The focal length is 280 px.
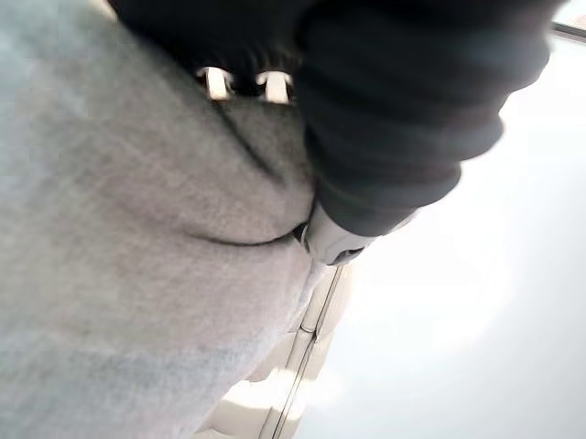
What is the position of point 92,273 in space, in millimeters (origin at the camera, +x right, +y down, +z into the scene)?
(-43, 10, 58)

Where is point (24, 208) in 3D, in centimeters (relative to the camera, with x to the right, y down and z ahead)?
(-5.0, -0.3, 5.0)

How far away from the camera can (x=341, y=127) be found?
6.1cm

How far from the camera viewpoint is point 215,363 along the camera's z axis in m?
0.084

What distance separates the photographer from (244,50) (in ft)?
0.209

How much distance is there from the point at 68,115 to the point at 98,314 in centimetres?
4.1

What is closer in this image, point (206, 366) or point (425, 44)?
point (425, 44)

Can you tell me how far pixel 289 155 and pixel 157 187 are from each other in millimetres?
33

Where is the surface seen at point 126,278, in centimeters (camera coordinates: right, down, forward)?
(-3.9, 1.2, 6.2)

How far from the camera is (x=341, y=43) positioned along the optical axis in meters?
0.049

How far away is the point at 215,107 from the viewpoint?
66mm

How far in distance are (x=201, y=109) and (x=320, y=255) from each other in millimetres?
53

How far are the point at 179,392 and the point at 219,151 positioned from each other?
6.8cm

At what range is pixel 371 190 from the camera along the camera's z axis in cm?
7.2

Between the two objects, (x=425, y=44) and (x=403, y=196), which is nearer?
(x=425, y=44)

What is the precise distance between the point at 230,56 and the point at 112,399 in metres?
0.086

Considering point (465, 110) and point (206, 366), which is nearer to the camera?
point (465, 110)

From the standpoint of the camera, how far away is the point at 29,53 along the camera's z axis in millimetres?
46

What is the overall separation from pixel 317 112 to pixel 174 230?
0.143 feet

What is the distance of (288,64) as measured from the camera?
0.203ft

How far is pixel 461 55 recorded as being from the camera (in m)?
0.048
